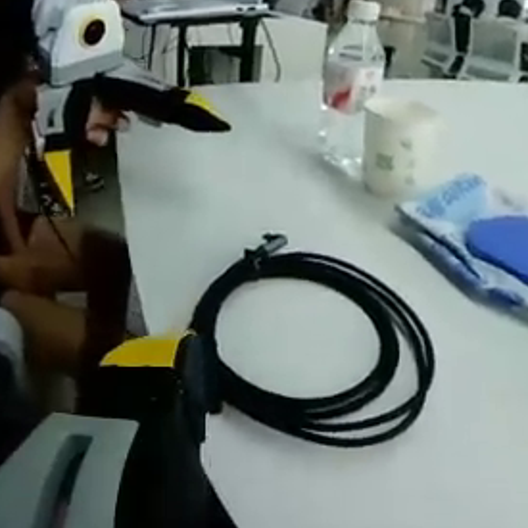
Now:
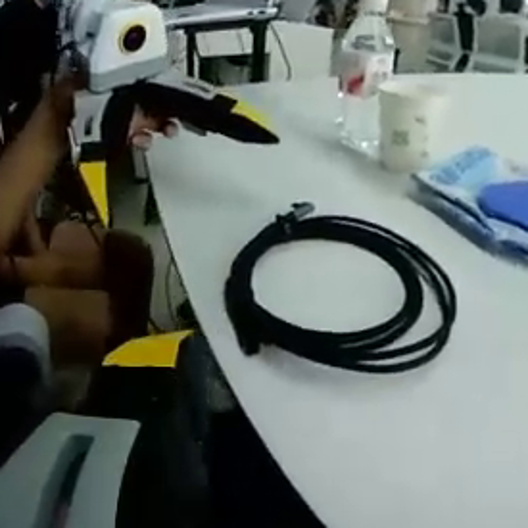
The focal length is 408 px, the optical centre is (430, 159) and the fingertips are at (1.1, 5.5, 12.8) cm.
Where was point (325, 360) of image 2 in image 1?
[288, 428]
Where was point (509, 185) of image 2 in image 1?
[499, 220]
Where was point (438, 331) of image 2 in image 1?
[412, 398]
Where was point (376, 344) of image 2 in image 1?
[344, 412]
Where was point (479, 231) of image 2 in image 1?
[463, 275]
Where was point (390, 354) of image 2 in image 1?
[358, 425]
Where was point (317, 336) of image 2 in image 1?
[281, 401]
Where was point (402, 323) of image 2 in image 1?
[373, 387]
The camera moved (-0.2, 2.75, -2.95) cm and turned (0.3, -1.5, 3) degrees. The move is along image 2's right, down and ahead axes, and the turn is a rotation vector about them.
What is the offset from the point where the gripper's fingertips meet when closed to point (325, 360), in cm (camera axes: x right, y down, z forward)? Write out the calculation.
Same point in image 1: (288, 428)
Lens distortion: too large to triangulate
Depth: about 17.1 cm
Right of the camera: about -5.0 cm
Down from the camera: about 9.5 cm
From the fingertips = (right, down, depth) - fingertips = (-5.0, 9.5, 17.1) - (1.1, 5.5, 12.8) = (-6.1, 4.0, 4.3) cm
Between the fingers? no
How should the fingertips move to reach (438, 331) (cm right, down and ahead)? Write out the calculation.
Same point in image 1: (412, 398)
Lens distortion: too large to triangulate
Depth: about 20.5 cm
Right of the camera: about 0.4 cm
Down from the camera: about 9.2 cm
From the fingertips = (right, down, depth) - fingertips = (0.4, 9.2, 20.5) - (1.1, 5.5, 12.8) = (-0.7, 3.7, 7.7) cm
Between the fingers? no
